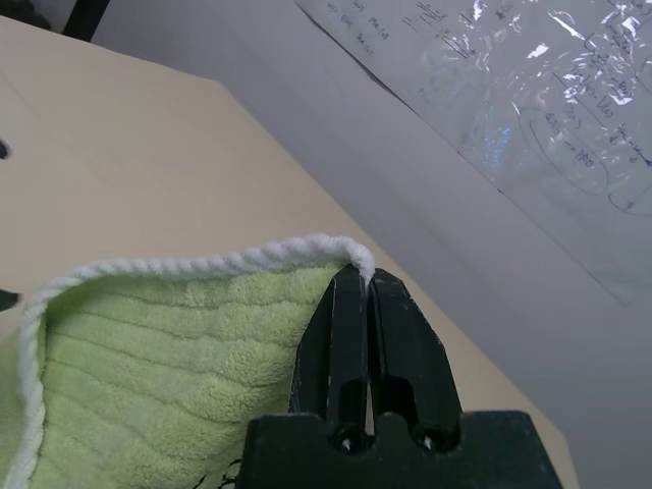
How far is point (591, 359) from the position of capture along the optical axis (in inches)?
42.57

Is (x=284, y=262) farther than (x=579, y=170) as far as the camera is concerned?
No

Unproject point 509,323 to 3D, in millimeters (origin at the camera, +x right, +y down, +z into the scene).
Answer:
(541, 219, 1144)

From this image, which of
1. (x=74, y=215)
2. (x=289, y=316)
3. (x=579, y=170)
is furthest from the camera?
(x=579, y=170)

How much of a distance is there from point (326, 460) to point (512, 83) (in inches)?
46.38

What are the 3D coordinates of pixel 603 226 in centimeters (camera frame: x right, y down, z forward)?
(71.3, -5.1, 100.3)

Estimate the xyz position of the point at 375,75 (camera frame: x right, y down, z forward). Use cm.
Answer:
(16.3, -50.2, 117.8)

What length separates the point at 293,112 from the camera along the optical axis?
4.310 ft

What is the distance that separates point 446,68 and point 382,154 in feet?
0.940

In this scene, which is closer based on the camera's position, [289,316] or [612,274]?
[289,316]

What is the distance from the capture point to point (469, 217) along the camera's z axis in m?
1.130

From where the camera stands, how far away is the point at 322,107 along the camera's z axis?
1.268 m

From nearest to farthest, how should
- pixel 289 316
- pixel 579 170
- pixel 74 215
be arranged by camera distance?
pixel 289 316, pixel 74 215, pixel 579 170

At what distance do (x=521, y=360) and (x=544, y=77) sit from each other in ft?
2.517

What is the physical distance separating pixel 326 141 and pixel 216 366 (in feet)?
3.916

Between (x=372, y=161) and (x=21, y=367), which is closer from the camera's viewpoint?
(x=21, y=367)

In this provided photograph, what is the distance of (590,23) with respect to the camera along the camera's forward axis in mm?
950

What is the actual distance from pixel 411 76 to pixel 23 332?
1149 mm

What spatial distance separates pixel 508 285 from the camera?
112.2 cm

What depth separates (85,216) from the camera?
445mm

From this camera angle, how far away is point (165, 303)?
0.590 feet

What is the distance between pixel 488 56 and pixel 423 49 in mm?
175

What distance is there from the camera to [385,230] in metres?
1.246
